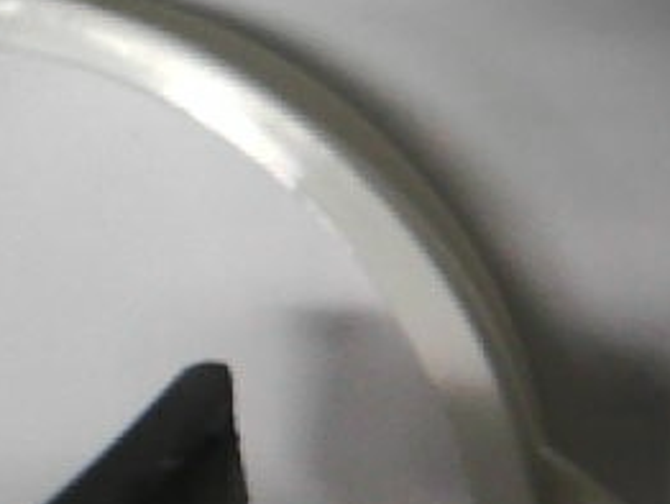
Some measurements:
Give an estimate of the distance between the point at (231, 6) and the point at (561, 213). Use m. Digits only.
0.044
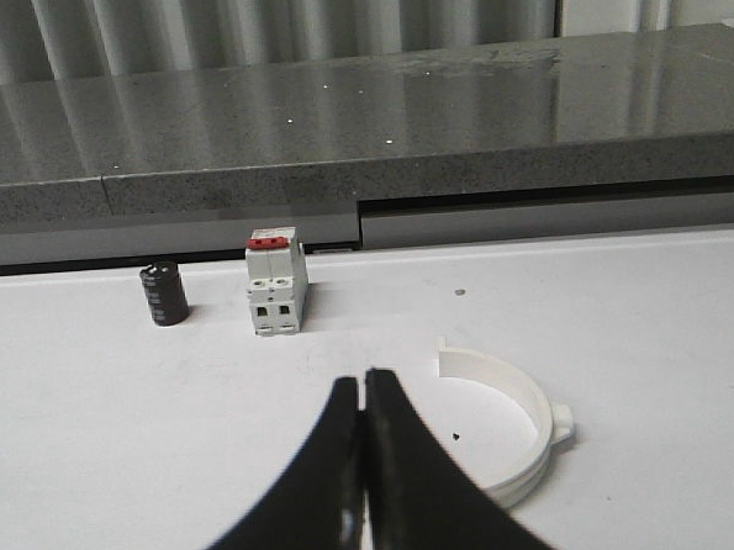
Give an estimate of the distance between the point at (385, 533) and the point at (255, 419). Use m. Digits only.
0.331
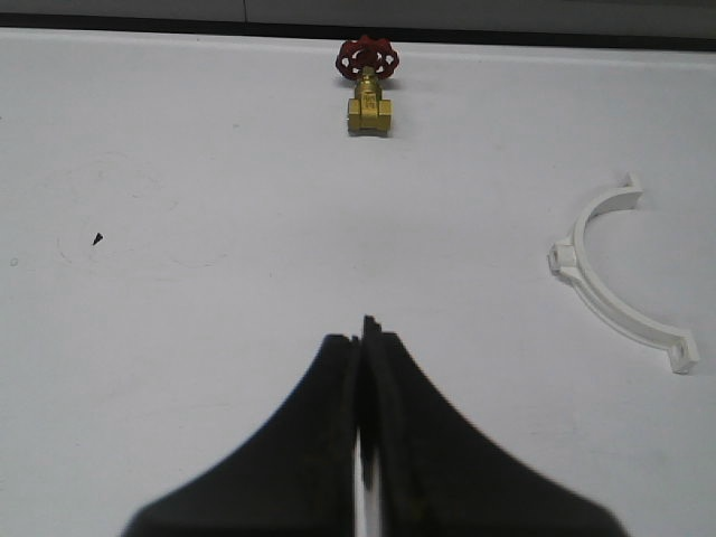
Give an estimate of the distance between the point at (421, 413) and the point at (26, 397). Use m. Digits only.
0.305
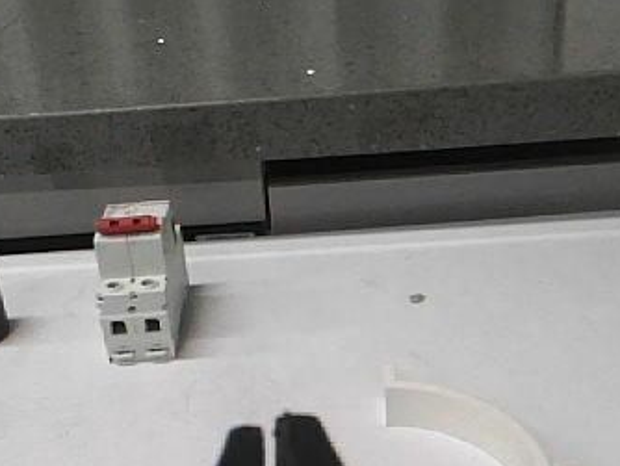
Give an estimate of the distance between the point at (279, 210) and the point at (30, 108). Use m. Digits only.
0.167
